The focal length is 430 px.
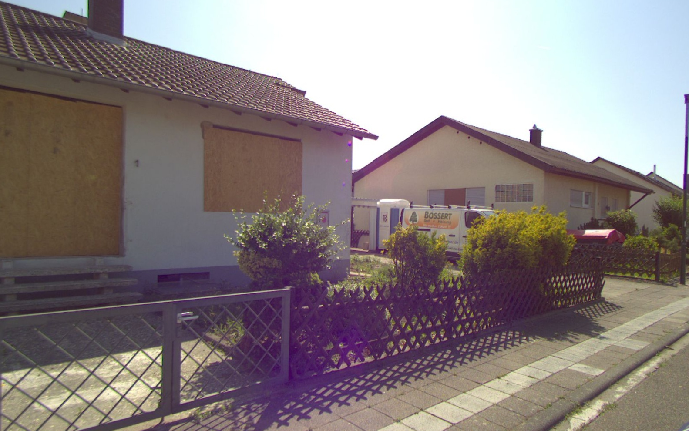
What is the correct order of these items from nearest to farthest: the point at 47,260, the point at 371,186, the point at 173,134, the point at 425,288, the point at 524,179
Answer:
the point at 47,260 → the point at 173,134 → the point at 425,288 → the point at 524,179 → the point at 371,186

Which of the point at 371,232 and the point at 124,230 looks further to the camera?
the point at 371,232

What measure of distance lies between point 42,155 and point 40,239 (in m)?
1.27

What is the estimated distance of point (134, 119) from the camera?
7.40m

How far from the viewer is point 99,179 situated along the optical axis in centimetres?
725

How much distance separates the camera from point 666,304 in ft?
28.5

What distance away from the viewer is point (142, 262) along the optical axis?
24.4 feet

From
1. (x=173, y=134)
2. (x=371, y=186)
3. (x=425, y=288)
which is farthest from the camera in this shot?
(x=371, y=186)

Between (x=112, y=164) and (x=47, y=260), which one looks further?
(x=112, y=164)

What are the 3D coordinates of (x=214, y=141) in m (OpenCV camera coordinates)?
(-2.52, -1.38, 8.35)

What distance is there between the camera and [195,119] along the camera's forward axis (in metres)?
8.12

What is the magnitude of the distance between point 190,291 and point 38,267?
7.26 ft

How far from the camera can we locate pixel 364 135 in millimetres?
9974

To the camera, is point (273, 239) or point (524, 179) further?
point (524, 179)

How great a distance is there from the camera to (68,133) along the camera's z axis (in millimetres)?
6956

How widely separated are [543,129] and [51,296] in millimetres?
27039

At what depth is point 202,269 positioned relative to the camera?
26.7 feet

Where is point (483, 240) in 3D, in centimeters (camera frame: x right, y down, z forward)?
(243, 43, 761)

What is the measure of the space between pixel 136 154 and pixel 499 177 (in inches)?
642

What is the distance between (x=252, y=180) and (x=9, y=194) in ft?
13.3

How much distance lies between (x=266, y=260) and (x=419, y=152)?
19452 millimetres

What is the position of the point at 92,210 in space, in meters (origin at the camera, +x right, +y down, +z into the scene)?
(-4.23, -0.08, 7.17)

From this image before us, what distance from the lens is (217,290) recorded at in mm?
7625
